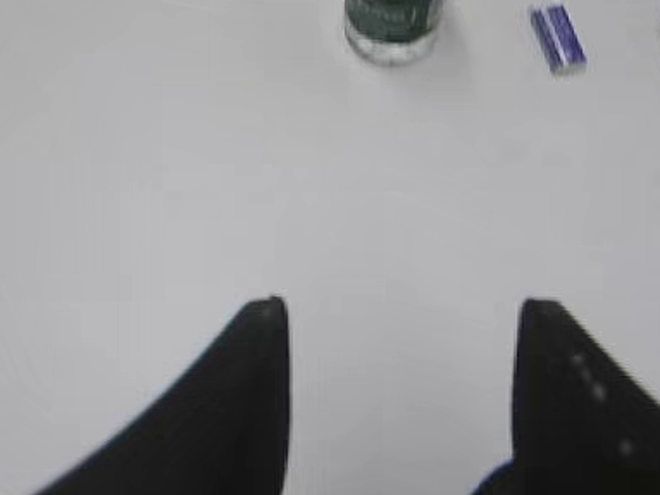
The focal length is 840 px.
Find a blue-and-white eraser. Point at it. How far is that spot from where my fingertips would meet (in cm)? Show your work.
Where the fingertips would meet: at (398, 355), depth: about 12.0 cm
Blue-and-white eraser: at (552, 26), depth: about 51.7 cm
Ahead = object depth - fingertip depth = 51.7 - 12.0 = 39.7 cm
Right of the fingertips: about 10.1 cm
Down from the fingertips: about -9.6 cm
Distance = sqrt(ahead^2 + right^2 + down^2) = sqrt(39.7^2 + 10.1^2 + (-9.6)^2) = 42.1 cm
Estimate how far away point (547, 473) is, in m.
0.10
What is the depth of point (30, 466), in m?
0.39
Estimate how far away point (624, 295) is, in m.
0.45
